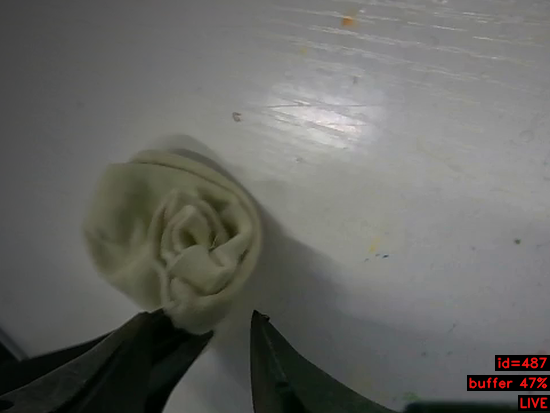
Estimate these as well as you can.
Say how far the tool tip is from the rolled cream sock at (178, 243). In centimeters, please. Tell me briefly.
That's about 2.8 centimeters.
